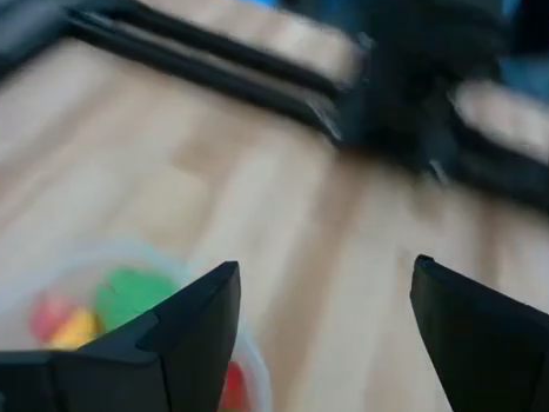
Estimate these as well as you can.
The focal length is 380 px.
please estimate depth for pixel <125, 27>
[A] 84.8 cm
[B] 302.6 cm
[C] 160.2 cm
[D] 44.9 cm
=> [D]
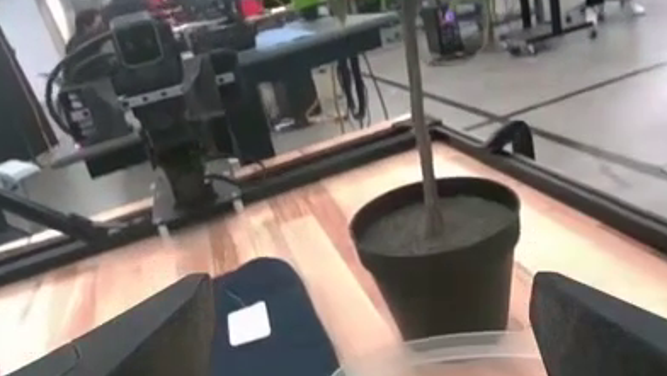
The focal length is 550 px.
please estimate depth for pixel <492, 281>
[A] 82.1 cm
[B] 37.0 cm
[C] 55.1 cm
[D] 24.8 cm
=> [B]
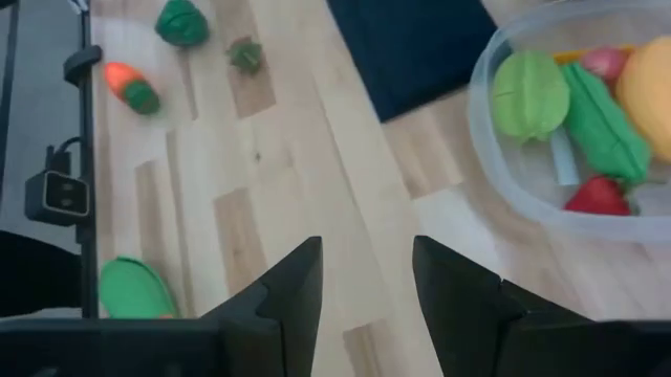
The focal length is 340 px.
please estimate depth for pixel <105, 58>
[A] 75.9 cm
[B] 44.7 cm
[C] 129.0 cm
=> [B]
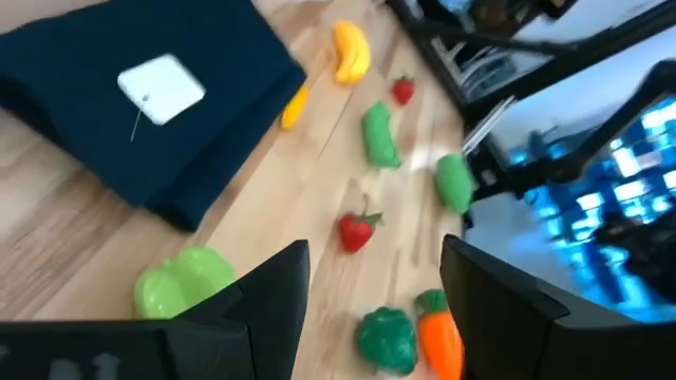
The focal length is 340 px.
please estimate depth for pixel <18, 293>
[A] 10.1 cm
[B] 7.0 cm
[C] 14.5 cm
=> [C]
